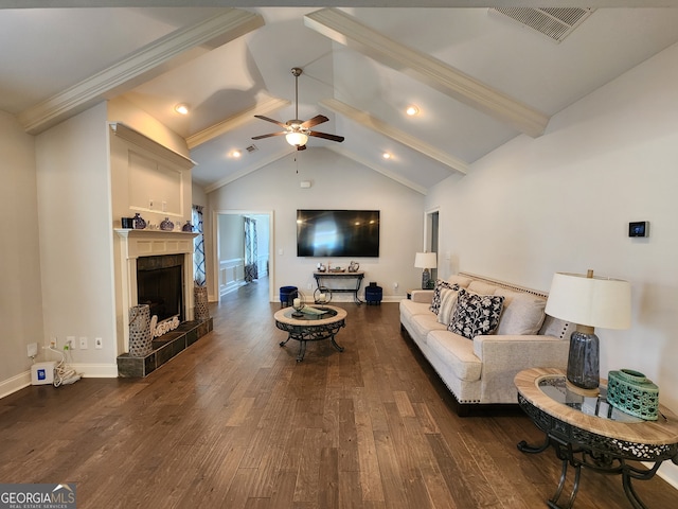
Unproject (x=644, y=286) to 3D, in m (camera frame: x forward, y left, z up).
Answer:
(1.85, -1.91, -0.20)

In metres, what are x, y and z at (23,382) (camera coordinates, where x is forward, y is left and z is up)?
(2.81, 3.01, -1.22)

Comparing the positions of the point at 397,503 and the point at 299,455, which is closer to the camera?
the point at 397,503

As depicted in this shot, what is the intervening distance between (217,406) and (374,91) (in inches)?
150

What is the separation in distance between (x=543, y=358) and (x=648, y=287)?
0.84 metres

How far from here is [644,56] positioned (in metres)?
1.85

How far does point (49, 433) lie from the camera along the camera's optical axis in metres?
2.15

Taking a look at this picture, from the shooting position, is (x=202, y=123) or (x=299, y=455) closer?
(x=299, y=455)

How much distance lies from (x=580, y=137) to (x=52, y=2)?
3.38 metres

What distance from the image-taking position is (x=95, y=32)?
236 centimetres

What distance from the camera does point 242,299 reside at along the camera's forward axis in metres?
7.11

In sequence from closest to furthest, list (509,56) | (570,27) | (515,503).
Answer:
(515,503) < (570,27) < (509,56)

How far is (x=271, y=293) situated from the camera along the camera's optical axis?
267 inches

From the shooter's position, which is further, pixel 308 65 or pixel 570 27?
pixel 308 65

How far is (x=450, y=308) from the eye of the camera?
3.30 m

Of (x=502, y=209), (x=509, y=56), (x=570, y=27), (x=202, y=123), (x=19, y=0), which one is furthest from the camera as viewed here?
(x=202, y=123)

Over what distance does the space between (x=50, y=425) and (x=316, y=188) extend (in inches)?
218

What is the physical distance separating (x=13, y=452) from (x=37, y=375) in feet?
3.89

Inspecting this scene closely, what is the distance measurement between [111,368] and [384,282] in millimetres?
5126

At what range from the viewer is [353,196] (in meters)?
6.75

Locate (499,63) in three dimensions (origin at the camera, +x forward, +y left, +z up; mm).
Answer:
(2402, -1307, 1558)

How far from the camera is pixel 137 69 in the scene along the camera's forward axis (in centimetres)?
271

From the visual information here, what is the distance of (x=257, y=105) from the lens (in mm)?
4430
